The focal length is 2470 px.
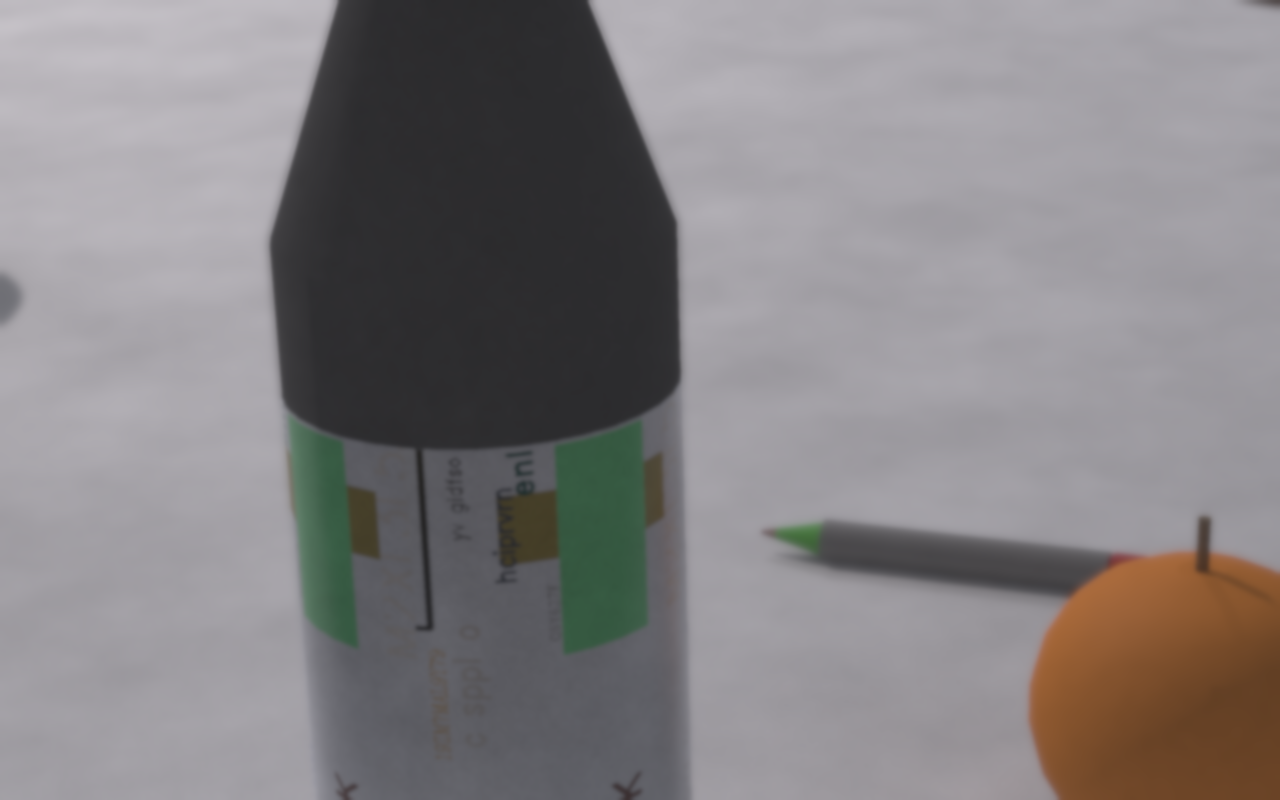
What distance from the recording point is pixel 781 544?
0.595 metres

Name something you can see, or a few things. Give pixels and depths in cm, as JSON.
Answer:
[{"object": "pen", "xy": [951, 553], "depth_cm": 57.0}]

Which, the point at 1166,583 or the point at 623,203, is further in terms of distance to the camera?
the point at 1166,583

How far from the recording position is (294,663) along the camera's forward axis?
21.31 inches

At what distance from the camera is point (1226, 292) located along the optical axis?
2.522ft

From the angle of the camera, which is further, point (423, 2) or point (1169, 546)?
point (1169, 546)

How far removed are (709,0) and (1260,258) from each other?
0.491 metres

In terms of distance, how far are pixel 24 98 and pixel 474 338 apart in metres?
0.787

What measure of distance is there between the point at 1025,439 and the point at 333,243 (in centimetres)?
34.9

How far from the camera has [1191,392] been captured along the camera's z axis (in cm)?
68.6

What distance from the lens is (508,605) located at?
0.350 metres

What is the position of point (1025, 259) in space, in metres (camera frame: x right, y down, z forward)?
(0.126, -0.046, 0.808)

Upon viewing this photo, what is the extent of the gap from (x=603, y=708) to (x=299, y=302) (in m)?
0.074

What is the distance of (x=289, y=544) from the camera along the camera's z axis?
603 mm

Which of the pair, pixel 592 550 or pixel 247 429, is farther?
pixel 247 429

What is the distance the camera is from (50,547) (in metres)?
0.606

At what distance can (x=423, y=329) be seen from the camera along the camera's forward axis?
33.6 centimetres

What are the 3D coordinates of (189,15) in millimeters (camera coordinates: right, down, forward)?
(-226, -193, 1239)
